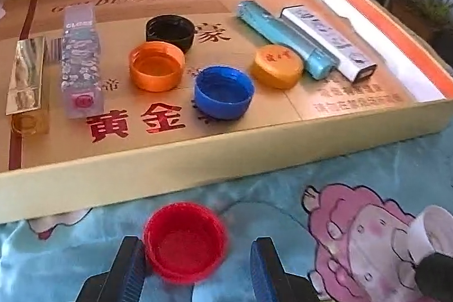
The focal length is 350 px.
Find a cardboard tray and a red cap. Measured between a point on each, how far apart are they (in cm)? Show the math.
Cardboard tray: at (184, 174), depth ≈ 13.8 cm
Red cap: at (185, 242), depth ≈ 13.2 cm
Gap across the image ≈ 2.6 cm
Depth gap = 13.8 − 13.2 = 0.6 cm
Distance = √(gap across the image² + depth gap²) = √(2.6² + 0.6²) = 2.7 cm
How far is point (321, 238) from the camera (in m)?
0.141
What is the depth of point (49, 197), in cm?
12.3
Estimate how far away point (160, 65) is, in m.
0.190
